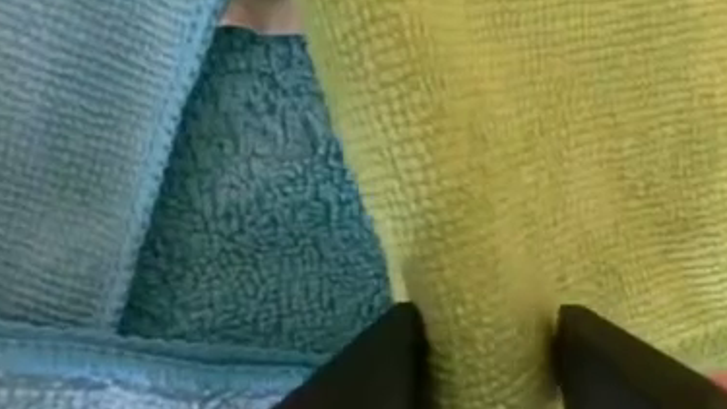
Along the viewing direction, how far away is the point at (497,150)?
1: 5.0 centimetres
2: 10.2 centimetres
2: 10.2 centimetres
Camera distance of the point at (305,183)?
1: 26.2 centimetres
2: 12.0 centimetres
2: 12.0 centimetres
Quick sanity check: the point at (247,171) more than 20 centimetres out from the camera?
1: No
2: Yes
1: No
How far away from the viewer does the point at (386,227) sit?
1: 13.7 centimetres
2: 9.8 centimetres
2: 9.8 centimetres
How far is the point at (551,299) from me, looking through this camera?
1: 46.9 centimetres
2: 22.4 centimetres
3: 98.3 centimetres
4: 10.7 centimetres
4: 10.7 centimetres
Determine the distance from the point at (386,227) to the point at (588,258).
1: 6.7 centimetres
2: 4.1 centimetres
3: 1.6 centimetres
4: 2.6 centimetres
2: 4.1 centimetres
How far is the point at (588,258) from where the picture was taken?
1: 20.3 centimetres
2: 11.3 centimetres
2: 11.3 centimetres
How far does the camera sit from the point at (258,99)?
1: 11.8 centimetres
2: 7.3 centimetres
1: 11.8 centimetres
